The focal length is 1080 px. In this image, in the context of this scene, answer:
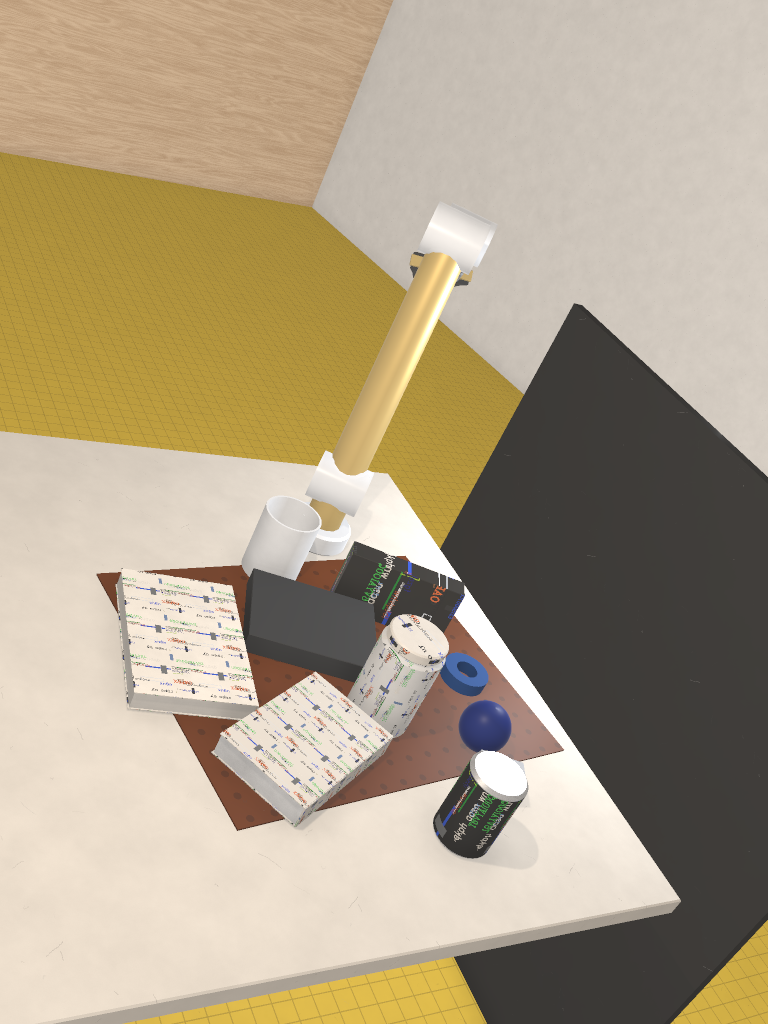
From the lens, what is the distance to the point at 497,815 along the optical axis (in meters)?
1.22

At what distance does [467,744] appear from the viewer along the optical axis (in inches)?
55.16

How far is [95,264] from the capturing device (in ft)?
12.83

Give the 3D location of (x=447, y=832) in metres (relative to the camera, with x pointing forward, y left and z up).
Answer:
(1.253, -0.073, -0.370)

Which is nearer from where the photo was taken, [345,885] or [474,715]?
[345,885]

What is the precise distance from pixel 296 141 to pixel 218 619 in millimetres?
4303

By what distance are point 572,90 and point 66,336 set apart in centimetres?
229.4

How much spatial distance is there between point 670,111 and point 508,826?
3.41 meters

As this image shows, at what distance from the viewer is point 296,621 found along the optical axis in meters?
1.44

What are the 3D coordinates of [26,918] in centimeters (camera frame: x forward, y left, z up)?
(98.0, 32.3, -36.7)

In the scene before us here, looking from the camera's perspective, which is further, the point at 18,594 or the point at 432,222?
the point at 432,222

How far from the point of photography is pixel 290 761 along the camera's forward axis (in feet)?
4.02

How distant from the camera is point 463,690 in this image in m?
1.51

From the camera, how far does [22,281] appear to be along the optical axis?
3569 millimetres

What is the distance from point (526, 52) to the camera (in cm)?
449.8

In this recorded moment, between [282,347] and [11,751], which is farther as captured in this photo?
[282,347]

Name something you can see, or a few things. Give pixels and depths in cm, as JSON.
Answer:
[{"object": "box", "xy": [307, 626], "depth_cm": 144.3}]

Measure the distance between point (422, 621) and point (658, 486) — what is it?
21.87 inches
